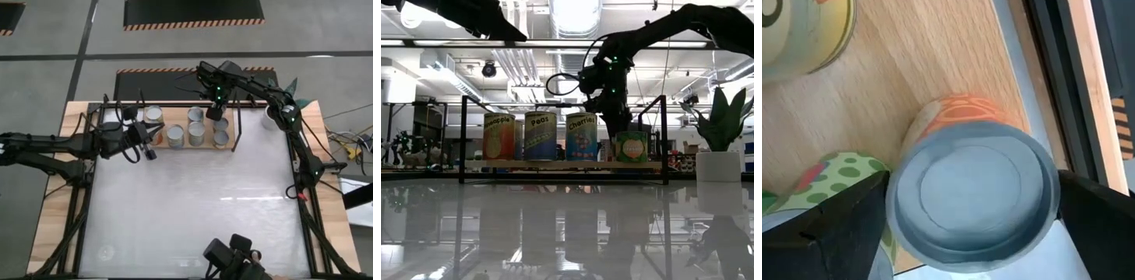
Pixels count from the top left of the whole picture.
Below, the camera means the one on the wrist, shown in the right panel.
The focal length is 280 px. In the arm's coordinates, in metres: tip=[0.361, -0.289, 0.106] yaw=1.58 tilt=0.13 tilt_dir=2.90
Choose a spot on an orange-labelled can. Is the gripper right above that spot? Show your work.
Orange-labelled can: at (974, 191)
Going straight down, the gripper lands at: (979, 186)
Error right in the picture ≈ -0.002 m
Error up in the picture ≈ -0.002 m
Picture right, in the arm's axes = (cos(yaw), sin(yaw)) = (cos(1.58), sin(1.58)) = (-0.009, 1.000)
Picture up, in the arm's axes = (-sin(yaw), cos(yaw)) = (-1.000, -0.009)
Move = error right * picture right + error up * picture up = -0.002 * (-0.009, 1.000) + (-0.002) * (-1.000, -0.009) = (0.002, -0.002) m
Target = tip + move = (0.361, -0.289) + (0.002, -0.002) = (0.363, -0.291) m
Length of the move = sqrt(0.002^2 + (-0.002)^2) = 0.003 m
Lined up (within 0.02 m)? 0.003 < 0.02, so yes
